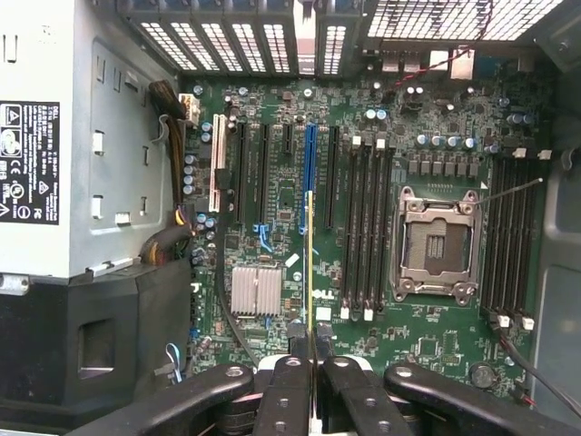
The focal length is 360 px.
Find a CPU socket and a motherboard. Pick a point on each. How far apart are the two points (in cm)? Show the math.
CPU socket: at (437, 231), depth ≈ 31.4 cm
Motherboard: at (414, 167), depth ≈ 31.2 cm
Gap across the image ≈ 5.9 cm
Depth gap = 31.4 - 31.2 = 0.2 cm
Total distance = √(gap across the image² + depth gap²) = √(5.9² + 0.2²) = 5.9 cm
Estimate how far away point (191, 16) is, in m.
0.220
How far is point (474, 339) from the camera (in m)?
0.319
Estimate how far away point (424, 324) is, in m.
0.322
